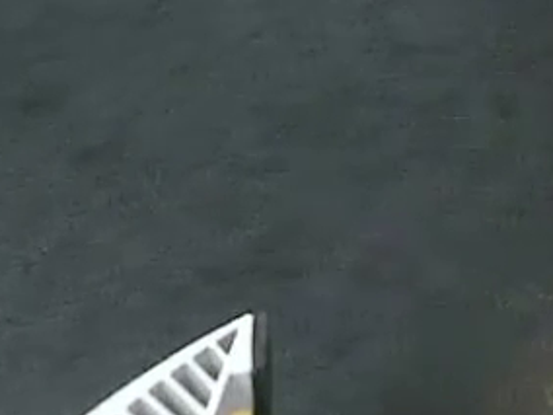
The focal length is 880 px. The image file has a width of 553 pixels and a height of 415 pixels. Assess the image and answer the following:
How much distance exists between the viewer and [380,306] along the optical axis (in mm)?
190

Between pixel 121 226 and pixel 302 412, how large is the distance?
55 millimetres

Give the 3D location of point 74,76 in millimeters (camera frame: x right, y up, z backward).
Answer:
(-45, 29, -202)

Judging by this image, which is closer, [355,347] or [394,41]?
[355,347]

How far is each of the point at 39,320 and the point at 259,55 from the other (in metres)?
0.077

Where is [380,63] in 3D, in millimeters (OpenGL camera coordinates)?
(24, 34, -206)

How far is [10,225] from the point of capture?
0.628 ft

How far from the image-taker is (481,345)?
188 mm

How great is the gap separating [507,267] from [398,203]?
2.8 cm

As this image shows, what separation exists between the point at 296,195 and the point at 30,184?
0.190ft

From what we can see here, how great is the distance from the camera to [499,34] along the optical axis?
210mm

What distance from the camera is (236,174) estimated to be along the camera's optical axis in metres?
0.197

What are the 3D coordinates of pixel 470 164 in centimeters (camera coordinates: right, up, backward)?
(4.4, 1.0, -20.0)

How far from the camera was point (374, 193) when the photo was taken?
0.646 feet

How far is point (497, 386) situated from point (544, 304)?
21 millimetres

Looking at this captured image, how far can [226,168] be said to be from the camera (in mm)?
197

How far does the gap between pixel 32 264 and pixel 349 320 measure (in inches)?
2.68

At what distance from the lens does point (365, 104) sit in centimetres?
20.3

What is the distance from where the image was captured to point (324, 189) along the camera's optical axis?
0.646ft
